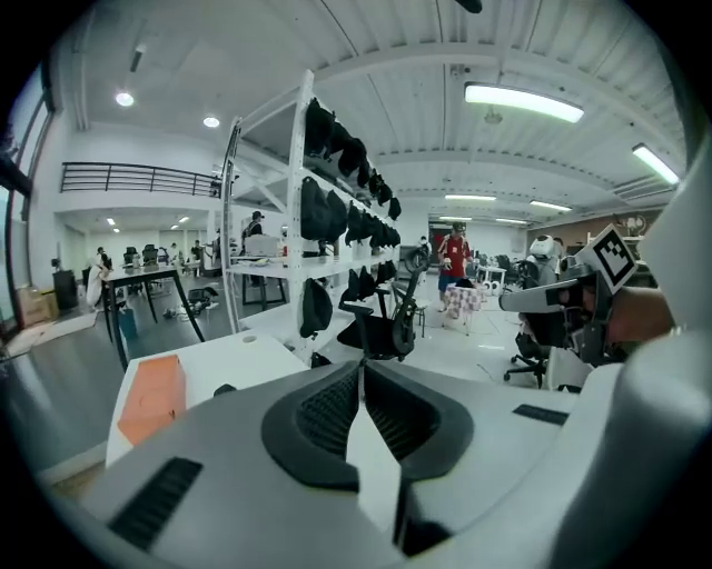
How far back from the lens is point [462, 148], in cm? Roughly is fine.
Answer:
208cm
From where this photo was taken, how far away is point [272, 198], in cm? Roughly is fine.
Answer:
63cm
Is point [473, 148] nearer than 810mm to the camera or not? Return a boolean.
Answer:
False
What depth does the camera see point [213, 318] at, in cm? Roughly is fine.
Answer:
175cm
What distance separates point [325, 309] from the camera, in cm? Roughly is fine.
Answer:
71cm
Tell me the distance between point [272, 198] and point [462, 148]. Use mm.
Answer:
3141mm
